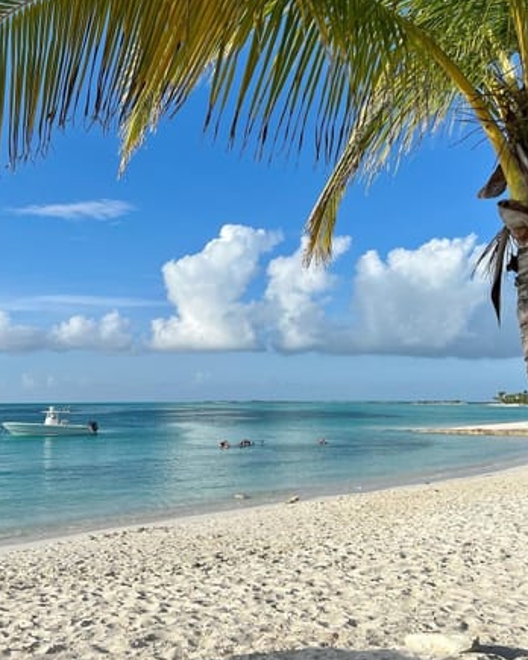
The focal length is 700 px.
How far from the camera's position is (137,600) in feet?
23.4

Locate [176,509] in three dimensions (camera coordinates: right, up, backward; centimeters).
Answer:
(-229, -467, -1807)

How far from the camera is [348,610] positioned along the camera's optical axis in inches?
252

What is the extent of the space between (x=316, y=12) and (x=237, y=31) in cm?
32

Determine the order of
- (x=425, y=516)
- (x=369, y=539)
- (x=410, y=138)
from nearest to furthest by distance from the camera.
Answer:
(x=410, y=138), (x=369, y=539), (x=425, y=516)

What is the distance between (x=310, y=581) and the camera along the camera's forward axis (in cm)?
786

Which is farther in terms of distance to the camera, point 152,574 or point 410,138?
point 152,574

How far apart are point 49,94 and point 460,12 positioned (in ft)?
5.38

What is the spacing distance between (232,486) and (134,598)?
16.0 m

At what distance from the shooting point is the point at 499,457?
35139mm

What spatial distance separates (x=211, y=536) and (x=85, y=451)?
86.0ft

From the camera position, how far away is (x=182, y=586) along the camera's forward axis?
7810mm

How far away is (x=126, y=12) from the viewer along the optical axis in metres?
2.33

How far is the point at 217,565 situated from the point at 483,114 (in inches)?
312

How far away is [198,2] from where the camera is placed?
7.62ft

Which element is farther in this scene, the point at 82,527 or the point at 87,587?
the point at 82,527

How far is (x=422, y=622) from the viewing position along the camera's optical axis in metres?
5.97

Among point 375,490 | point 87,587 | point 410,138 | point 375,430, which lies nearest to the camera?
point 410,138

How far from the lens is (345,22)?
2470mm

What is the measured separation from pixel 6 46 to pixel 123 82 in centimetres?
44

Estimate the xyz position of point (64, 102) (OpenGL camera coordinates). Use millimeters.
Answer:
(-713, 813, -2446)

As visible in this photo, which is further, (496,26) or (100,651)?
(100,651)

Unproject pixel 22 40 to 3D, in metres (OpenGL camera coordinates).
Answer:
(-0.86, 1.02, -2.41)
